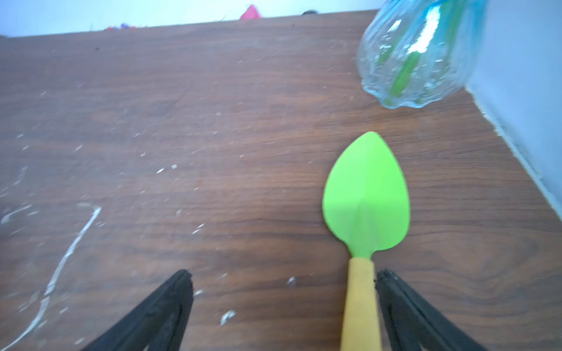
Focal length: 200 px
Looking at the image, does the green trowel at x=366, y=194 sit to the right of the end effector?
A. Yes
B. No
=> A
Ignoring left-right and up-down, how far ahead of the fingers along the approach axis is the green trowel at x=366, y=194?
A. 90 mm
B. 136 mm
=> A
